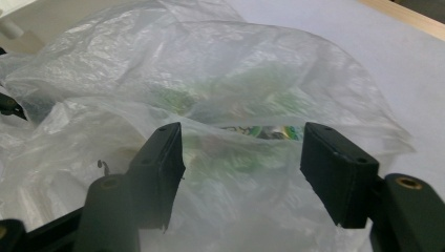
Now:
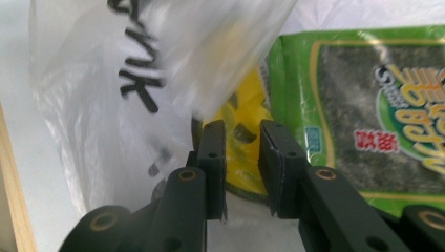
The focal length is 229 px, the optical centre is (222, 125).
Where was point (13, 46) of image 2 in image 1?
out of view
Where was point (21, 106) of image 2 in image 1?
out of view
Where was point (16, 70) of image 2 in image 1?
out of view
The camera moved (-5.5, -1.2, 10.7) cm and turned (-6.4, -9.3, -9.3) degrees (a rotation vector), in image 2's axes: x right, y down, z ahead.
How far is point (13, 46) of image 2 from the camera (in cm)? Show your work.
Match in image 1: out of view, so can't triangulate
Depth by eye: about 19.5 cm
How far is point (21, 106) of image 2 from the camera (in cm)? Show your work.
Match in image 1: out of view, so can't triangulate
Depth by eye: about 17.1 cm
